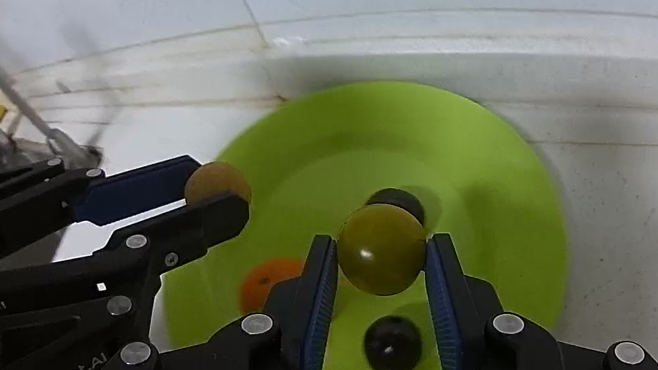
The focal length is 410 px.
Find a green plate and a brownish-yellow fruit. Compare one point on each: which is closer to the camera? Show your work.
Green plate: at (314, 160), depth ~ 25.1 cm
Brownish-yellow fruit: at (380, 241), depth ~ 11.0 cm
Comparison: 11.0 < 25.1
Answer: brownish-yellow fruit
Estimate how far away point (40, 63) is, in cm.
37.1
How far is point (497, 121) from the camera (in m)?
0.221
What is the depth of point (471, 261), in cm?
18.9
